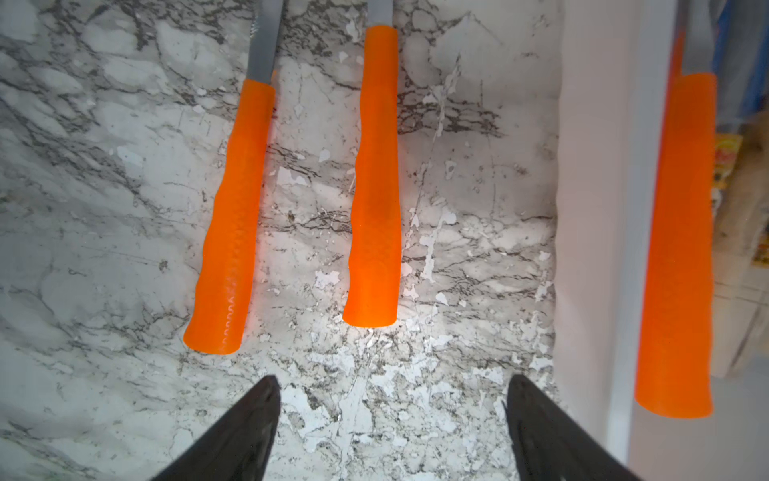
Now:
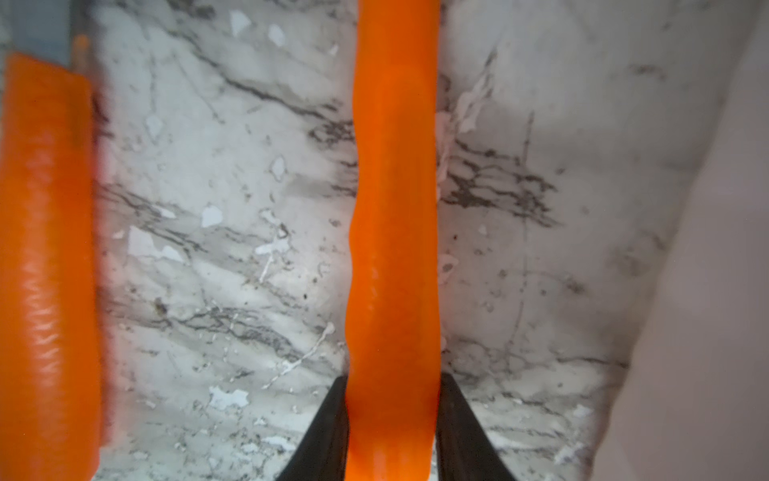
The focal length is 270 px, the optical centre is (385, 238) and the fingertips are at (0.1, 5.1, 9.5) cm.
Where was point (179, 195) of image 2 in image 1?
[308, 145]
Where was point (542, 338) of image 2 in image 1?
[509, 206]
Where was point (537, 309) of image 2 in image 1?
[503, 187]
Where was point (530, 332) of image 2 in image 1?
[502, 203]
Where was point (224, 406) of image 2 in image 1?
[324, 285]
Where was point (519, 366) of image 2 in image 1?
[500, 228]
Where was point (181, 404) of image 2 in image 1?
[296, 288]
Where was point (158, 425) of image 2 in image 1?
[280, 308]
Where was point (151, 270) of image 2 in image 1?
[288, 192]
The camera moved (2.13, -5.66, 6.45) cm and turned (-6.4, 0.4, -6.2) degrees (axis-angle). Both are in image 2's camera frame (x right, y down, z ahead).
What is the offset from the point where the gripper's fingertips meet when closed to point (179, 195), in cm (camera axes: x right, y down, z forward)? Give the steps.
Same point in image 1: (308, 145)
Lens distortion: small
Without the rotation = (308, 145) rotated by (6.4, -0.4, 6.2) degrees = (315, 101)
Parallax in x = 315 - 179 = 136 px
Pixels from centre = 315 - 385 = -70 px
Depth = (focal length * move right - pixels from centre * move ahead) / parallax = (270 * 2.13 - (-70) * 6.45) / 136 = (575.1 - (-451.5)) / 136 = 1026.6 / 136 = 7.5 cm
Right of the camera = (x - centre x) * depth / focal length = (179 - 385) * 7.5 / 270 = -5.7 cm
Down from the camera = (y - centre y) * depth / focal length = (195 - 238) * 7.5 / 270 = -1.2 cm
Offset = (right, down, depth) - fingertips = (-5.7, -1.2, 7.5) - (0.1, 5.1, 9.5) = (-5.8, -6.3, -2.0) cm
Would closing now pinch that exact spot? no
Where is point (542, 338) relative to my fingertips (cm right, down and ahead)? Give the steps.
Same point in image 1: (509, 206)
Lens distortion: small
Without the rotation = (509, 206) rotated by (6.4, -0.4, 6.2) degrees = (513, 189)
Parallax in y = 189 - 338 = -149 px
Pixels from centre = 189 - 238 = -49 px
Depth = (focal length * move down - pixels from centre * move ahead) / parallax = (270 * (-5.66) - (-49) * 6.45) / (-149) = (-1528.2 - (-316.05)) / (-149) = -1212.15 / (-149) = 8.1 cm
Right of the camera ≈ 4.7 cm
Down from the camera ≈ 2.8 cm
Offset = (right, down, depth) - fingertips = (4.7, 2.8, 8.1) - (0.1, 5.1, 9.5) = (4.6, -2.3, -1.4) cm
Would closing now pinch that exact spot? no
